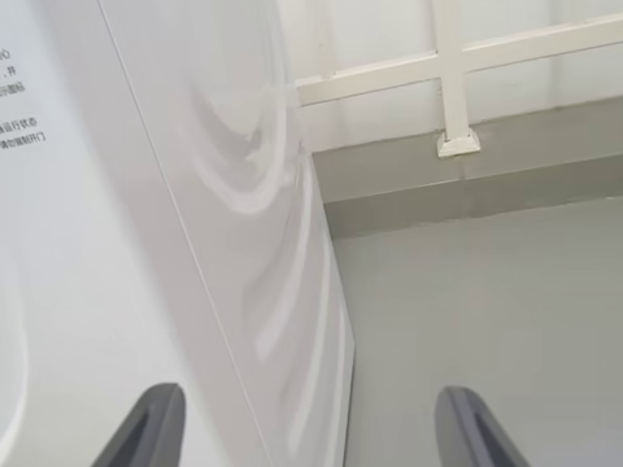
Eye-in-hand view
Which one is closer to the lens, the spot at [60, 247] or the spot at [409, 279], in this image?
In the comparison between the spot at [60, 247] and the spot at [409, 279], the closer to the camera is the spot at [60, 247].
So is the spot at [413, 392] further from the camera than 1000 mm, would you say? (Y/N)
N
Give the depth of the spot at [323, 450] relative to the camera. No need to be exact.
Seen from the camera, the spot at [323, 450] lies at a depth of 562 mm.
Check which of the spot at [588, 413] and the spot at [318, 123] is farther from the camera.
From the camera's viewpoint, the farther of the spot at [588, 413] and the spot at [318, 123] is the spot at [318, 123].
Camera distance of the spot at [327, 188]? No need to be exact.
The distance from the camera to the spot at [327, 188] comes out to 1173 mm.
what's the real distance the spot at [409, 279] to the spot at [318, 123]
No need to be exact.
The spot at [318, 123] lies at a distance from the spot at [409, 279] of about 446 mm.
